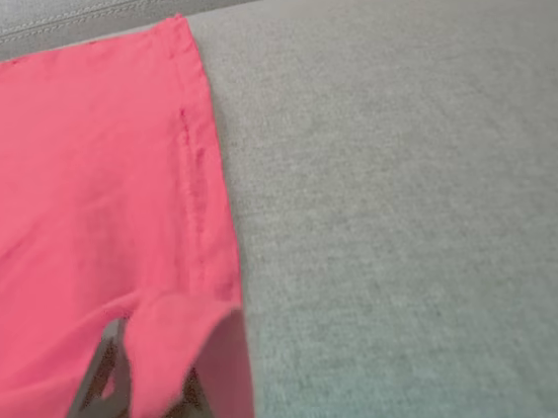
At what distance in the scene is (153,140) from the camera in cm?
20.3

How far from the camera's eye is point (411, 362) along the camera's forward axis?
5.77 inches

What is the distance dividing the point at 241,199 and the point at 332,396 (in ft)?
0.263

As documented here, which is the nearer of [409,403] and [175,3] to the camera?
[409,403]

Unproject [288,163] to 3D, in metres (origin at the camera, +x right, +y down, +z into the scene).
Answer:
(0.003, -0.017, 0.205)

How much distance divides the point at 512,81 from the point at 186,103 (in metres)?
0.133

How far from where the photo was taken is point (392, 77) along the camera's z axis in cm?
24.9

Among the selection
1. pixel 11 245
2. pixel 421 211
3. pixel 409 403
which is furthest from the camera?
pixel 421 211

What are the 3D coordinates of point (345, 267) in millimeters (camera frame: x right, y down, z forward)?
(20, 19, 169)

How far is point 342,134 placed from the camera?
0.218m

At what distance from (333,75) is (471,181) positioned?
0.084 metres

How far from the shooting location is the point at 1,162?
0.198 meters

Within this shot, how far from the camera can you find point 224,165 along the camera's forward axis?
20.4 cm

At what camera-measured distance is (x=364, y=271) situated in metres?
0.168

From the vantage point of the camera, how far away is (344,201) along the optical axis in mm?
190

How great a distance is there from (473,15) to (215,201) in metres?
0.183

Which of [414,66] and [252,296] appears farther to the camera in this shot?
[414,66]

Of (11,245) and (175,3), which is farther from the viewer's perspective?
(175,3)

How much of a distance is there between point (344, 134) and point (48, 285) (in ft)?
0.428

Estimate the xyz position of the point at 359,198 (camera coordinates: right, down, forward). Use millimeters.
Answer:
(26, -3, 191)

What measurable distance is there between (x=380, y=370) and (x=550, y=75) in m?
0.162

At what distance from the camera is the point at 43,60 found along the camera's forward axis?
27.6 cm

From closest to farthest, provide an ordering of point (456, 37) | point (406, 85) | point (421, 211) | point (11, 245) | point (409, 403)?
1. point (409, 403)
2. point (11, 245)
3. point (421, 211)
4. point (406, 85)
5. point (456, 37)
